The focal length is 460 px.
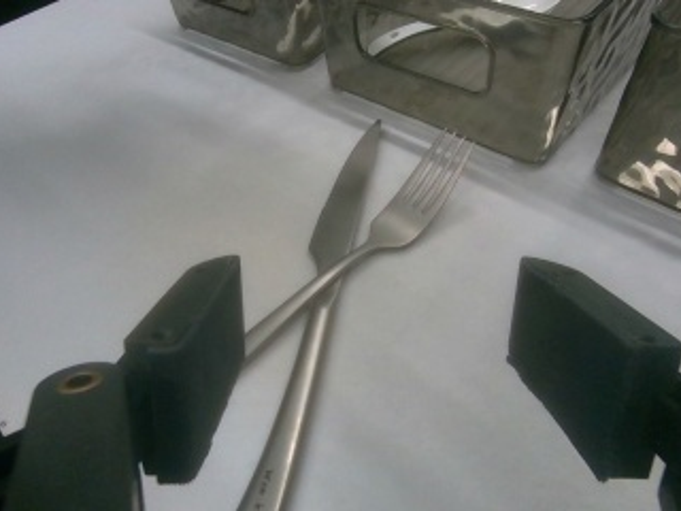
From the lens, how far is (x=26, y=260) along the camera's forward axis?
241 millimetres

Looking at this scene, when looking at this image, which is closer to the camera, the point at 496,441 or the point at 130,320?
the point at 496,441

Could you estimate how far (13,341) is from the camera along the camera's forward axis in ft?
0.69

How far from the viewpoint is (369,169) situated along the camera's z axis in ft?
0.82

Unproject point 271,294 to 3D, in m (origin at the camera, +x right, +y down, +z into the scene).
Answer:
(-0.031, 0.018, 0.210)

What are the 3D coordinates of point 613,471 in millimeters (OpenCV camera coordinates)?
(43, 34, 73)

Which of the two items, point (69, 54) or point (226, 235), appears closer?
point (226, 235)

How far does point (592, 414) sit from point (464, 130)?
0.20 meters

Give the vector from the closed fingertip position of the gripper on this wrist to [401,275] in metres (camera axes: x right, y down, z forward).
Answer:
(0.020, 0.002, 0.096)

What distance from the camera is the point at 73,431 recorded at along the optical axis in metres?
0.06

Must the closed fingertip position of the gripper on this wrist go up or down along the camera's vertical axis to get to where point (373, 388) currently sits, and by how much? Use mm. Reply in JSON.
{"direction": "down", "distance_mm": 45}

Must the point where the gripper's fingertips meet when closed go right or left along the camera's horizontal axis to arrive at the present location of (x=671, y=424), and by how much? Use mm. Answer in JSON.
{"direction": "right", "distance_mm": 40}

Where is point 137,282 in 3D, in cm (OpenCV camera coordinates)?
(-9.9, 1.3, 22.4)

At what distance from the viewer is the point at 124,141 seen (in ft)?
0.97

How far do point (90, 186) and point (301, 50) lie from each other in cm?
16.3

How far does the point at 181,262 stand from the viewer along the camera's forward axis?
22.8 cm

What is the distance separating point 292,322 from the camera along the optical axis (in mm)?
199

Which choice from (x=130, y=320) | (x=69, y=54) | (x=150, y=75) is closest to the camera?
(x=130, y=320)

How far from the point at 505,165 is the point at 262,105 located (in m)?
0.16

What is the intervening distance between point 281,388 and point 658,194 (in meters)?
0.19

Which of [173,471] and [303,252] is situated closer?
[173,471]

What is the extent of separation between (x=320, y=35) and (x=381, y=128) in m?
0.10

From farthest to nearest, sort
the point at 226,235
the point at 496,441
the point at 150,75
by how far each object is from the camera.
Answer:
the point at 150,75, the point at 226,235, the point at 496,441

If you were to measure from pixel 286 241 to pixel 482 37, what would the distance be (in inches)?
5.12

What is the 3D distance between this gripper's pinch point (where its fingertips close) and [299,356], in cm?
8.5

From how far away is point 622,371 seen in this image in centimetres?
6.8

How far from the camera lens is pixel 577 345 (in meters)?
0.08
